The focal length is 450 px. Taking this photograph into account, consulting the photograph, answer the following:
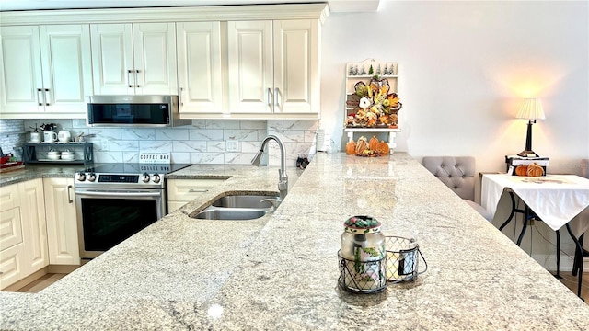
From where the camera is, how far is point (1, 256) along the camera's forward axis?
3283 millimetres

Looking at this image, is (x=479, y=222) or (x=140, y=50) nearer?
(x=479, y=222)

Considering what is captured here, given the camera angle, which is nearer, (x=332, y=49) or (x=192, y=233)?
(x=192, y=233)

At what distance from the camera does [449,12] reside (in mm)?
3729

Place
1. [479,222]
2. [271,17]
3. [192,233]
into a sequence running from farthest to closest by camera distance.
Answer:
[271,17], [192,233], [479,222]

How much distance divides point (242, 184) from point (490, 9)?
2519 millimetres

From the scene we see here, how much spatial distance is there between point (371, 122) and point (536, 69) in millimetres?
1468

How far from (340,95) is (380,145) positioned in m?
0.68

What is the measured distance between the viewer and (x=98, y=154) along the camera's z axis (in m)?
4.20

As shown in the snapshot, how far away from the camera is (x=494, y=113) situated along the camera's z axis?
3.80 meters

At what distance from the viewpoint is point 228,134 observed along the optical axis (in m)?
4.05

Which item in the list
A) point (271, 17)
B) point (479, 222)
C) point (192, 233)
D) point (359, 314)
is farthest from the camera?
point (271, 17)

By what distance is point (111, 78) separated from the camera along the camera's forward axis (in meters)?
3.74

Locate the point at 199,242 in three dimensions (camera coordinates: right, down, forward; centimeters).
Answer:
(-39, 31, 182)

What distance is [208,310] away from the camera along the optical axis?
2.95 feet

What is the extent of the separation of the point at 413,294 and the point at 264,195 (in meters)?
1.95

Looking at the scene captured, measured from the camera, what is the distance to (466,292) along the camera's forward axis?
95 centimetres

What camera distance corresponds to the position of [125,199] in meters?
3.53

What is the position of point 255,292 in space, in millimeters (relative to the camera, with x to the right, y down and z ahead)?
(-85, 276, 965)

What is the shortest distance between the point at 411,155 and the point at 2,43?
3.65 metres

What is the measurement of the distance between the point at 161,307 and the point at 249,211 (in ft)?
5.07

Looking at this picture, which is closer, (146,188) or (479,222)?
(479,222)

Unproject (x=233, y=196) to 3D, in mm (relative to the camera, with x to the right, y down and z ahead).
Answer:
(-390, 196, 2836)
